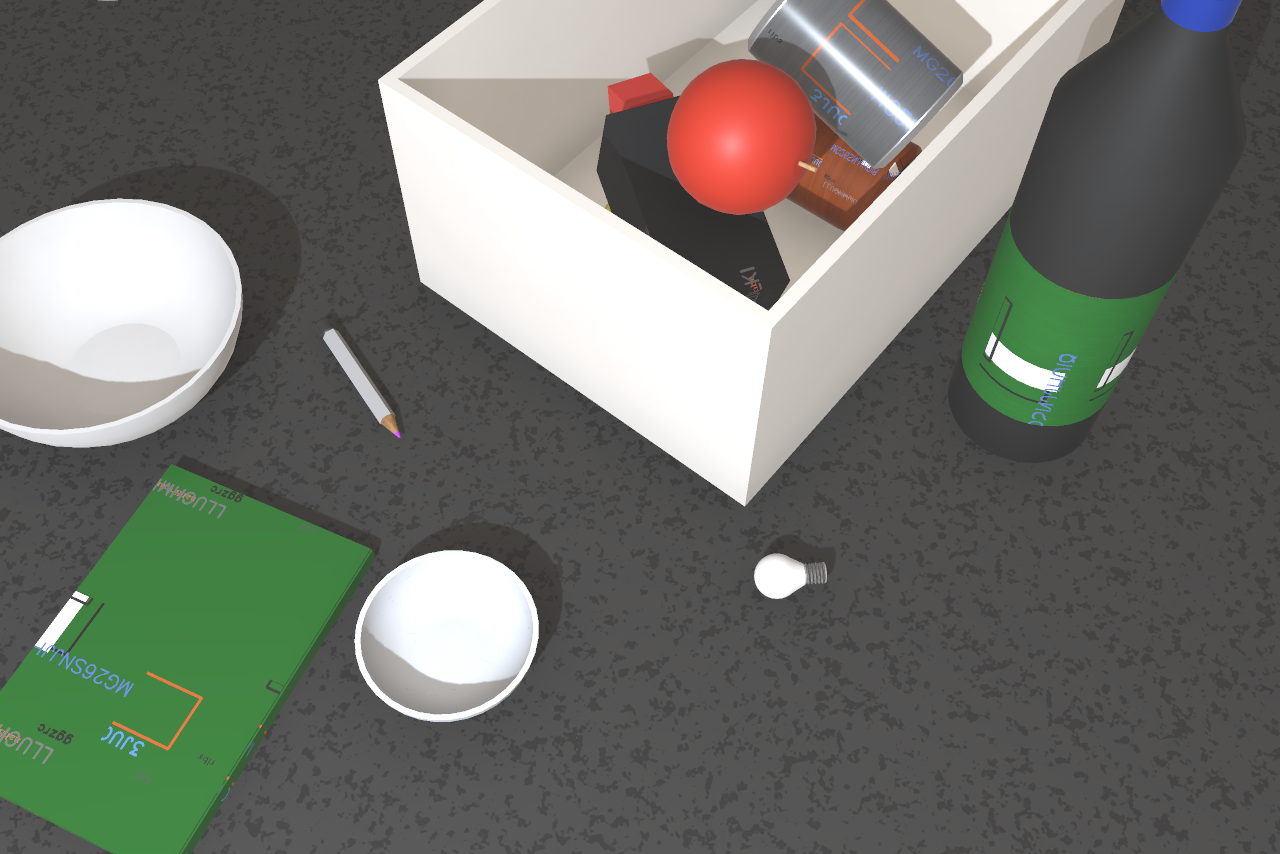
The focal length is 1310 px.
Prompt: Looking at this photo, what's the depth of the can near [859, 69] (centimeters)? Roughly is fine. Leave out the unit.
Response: 74

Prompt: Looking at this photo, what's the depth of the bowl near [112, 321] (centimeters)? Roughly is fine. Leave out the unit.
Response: 82

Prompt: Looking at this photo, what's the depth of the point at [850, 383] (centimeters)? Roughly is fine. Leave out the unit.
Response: 80

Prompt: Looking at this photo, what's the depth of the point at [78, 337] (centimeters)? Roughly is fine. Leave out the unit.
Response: 81

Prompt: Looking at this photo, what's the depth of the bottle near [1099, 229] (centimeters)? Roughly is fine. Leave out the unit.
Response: 61

